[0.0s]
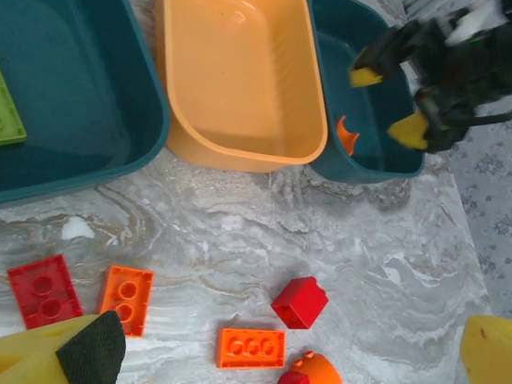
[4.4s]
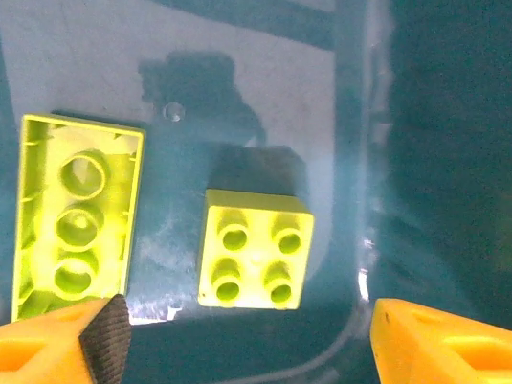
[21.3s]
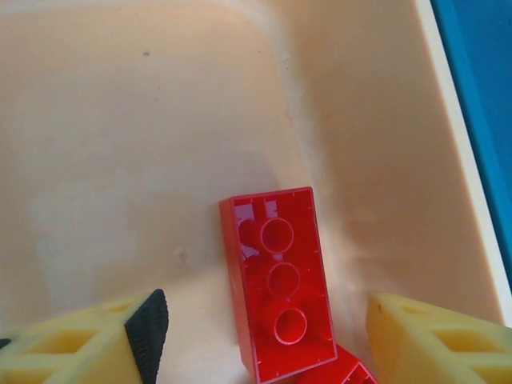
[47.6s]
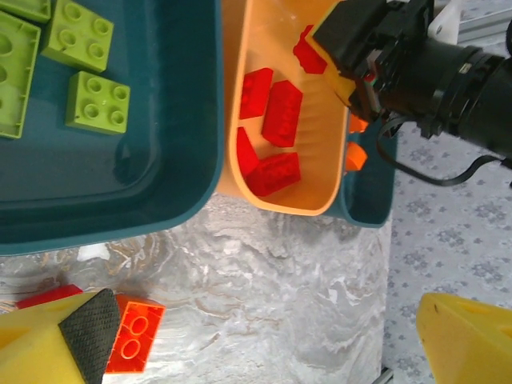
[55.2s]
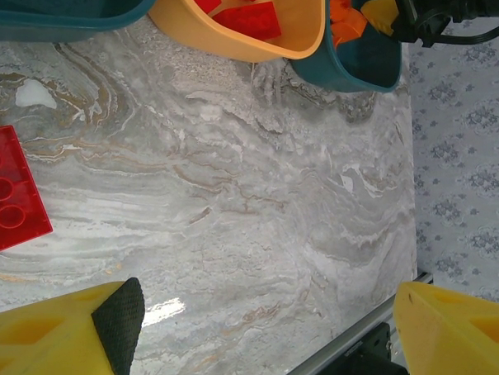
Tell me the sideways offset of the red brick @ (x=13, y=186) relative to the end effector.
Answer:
13.9 centimeters to the left, approximately.
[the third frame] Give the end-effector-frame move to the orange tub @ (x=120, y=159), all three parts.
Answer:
Go 5.4 centimeters to the left, 3.2 centimeters up and 4.1 centimeters forward.
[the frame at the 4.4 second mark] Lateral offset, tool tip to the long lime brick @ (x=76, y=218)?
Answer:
My estimate is 5.0 centimeters to the left.
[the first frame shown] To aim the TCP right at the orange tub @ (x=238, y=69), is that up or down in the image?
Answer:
Go up to aim at the orange tub @ (x=238, y=69).
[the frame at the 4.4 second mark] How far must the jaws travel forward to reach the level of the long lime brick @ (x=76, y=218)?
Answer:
I'd say 2.4 centimeters.
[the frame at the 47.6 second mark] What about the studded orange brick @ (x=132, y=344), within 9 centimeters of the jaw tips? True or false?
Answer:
False.
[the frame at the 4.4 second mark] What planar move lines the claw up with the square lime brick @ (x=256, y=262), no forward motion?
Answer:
Jog 0.3 centimeters to the right and 0.3 centimeters up.
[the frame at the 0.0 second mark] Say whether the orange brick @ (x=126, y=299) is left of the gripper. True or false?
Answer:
True.
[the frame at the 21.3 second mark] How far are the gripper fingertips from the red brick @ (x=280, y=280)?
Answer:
approx 1.7 centimeters
